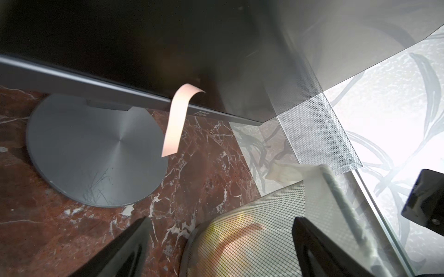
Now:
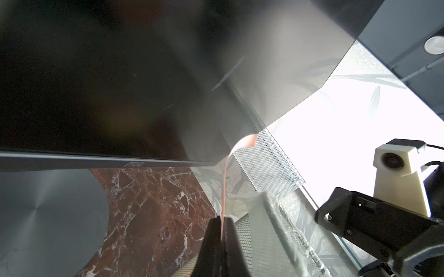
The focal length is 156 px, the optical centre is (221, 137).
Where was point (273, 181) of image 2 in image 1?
[320, 159]
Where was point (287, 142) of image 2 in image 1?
[348, 119]
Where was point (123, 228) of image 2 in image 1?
[178, 170]
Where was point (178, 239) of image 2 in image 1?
[219, 191]
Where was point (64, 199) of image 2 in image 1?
[137, 137]
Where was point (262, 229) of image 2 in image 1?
[320, 200]
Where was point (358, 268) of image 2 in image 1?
[405, 268]
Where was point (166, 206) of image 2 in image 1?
[210, 161]
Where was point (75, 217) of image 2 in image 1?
[145, 153]
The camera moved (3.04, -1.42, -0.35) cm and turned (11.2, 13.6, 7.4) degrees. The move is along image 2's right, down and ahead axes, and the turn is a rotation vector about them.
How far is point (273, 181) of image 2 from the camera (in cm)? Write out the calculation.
Same point in image 1: (320, 159)
Lens distortion: small
With the camera's turn undone = (320, 159) rotated by (-11.2, -13.6, -7.4) degrees = (280, 177)
Shift in x = 280 − 273 = 7 px, too small to triangulate
Depth ≈ 71.4 cm
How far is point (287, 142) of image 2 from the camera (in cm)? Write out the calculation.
Same point in image 1: (348, 119)
Lens distortion: small
With the camera's turn undone = (348, 119) rotated by (-11.2, -13.6, -7.4) degrees = (294, 138)
Shift in x = 294 − 287 = 7 px, too small to triangulate
Depth ≈ 73.0 cm
